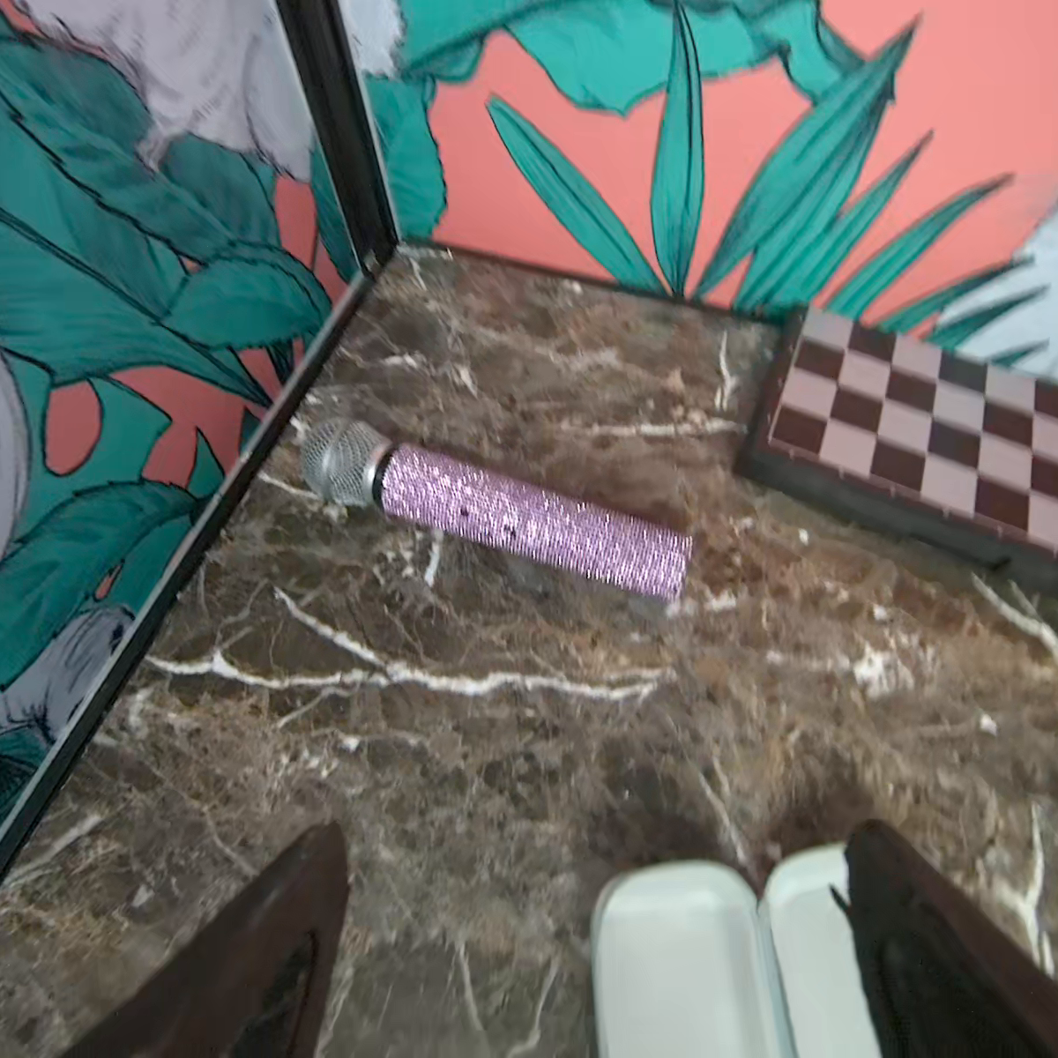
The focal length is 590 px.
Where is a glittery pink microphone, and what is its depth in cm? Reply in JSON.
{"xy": [515, 518], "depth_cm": 34.0}
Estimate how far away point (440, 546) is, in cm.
37.0
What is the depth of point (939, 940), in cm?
7.2
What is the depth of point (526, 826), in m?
0.298
